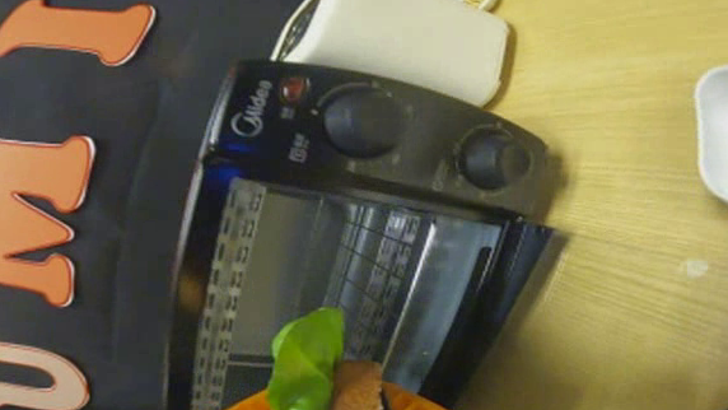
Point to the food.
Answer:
(334,409)

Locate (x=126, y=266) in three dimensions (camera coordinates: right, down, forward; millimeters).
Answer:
(-355, 90, 557)

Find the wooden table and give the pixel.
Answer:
(652, 282)

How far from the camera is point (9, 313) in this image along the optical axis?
18.17 inches

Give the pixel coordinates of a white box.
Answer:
(397,33)

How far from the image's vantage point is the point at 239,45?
21.52 inches

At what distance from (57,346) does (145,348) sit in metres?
0.167

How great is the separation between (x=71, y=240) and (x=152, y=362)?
264mm

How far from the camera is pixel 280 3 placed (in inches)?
21.75

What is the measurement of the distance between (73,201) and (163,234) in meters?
0.154

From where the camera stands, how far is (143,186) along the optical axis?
1.770 feet

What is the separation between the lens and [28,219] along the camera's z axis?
45.6cm

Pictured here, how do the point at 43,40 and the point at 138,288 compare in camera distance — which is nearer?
the point at 43,40

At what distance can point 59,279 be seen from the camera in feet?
1.648

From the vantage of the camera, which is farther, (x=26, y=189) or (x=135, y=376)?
(x=135, y=376)

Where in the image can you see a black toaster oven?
(372, 192)

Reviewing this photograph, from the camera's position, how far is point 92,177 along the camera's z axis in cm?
49.7

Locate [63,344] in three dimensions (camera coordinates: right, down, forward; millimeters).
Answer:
(-494, 228, 525)

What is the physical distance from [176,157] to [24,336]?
0.416 meters

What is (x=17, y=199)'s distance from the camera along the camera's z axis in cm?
43.9
